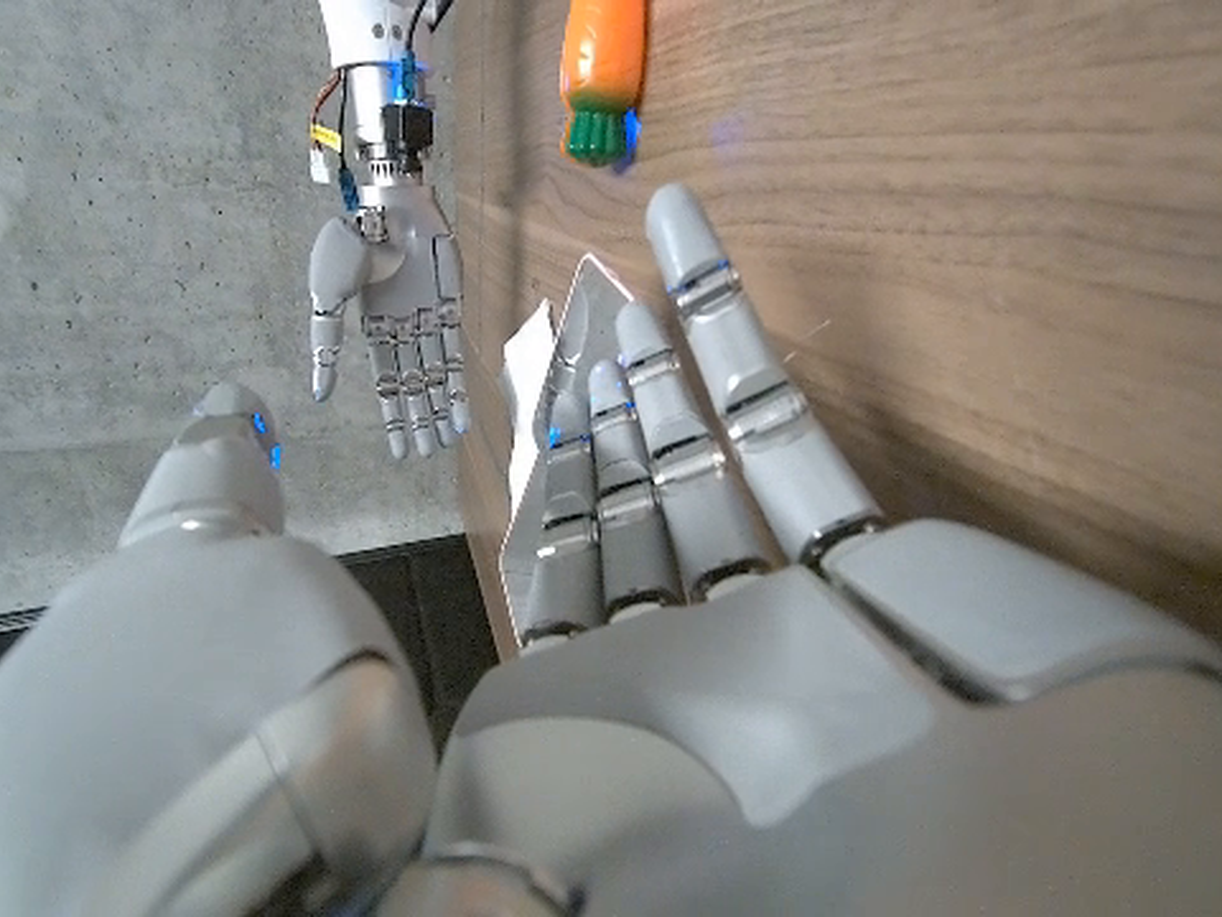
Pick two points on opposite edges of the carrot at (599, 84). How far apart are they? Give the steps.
Real span: about 3.9 cm
Endpoints: (561, 84), (642, 84)
Span in pixels = 642 - 561 = 81 px
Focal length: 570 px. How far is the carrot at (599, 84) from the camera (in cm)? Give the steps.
Distance from the camera = focal length * real span / span in pixels = 570 * 3.9 / 81 = 27.4 cm
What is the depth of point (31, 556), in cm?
90.5
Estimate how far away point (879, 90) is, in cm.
15.5
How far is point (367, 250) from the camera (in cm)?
42.9
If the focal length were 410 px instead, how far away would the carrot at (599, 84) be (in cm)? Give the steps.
Distance from the camera = focal length * real span / span in pixels = 410 * 3.9 / 81 = 19.7 cm
